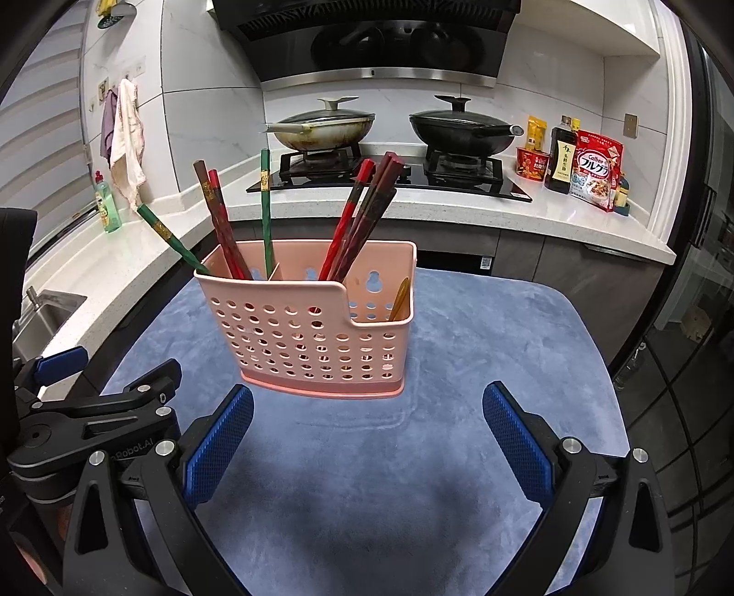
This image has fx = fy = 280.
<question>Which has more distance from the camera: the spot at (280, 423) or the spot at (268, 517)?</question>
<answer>the spot at (280, 423)</answer>
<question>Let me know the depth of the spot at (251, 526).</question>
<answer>174 mm</answer>
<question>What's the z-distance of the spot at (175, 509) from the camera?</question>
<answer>43 mm</answer>
